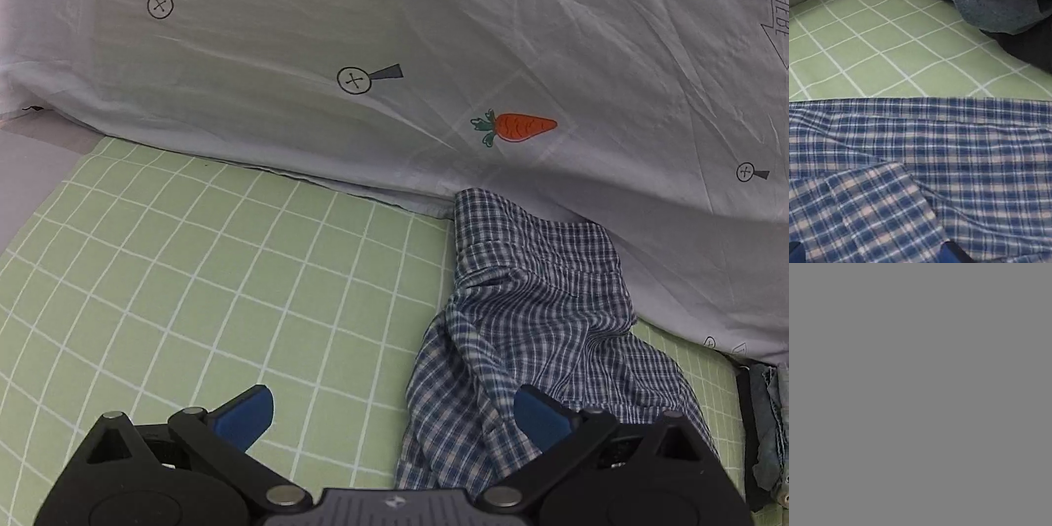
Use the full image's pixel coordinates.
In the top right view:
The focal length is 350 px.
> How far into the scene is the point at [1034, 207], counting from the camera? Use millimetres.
188 millimetres
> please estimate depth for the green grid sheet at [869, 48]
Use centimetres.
31.8 centimetres
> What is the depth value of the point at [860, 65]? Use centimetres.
30.1 centimetres
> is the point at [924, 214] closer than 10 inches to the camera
yes
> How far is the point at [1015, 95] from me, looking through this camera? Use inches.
10.1 inches
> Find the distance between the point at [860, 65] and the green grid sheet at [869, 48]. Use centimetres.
2.6 centimetres
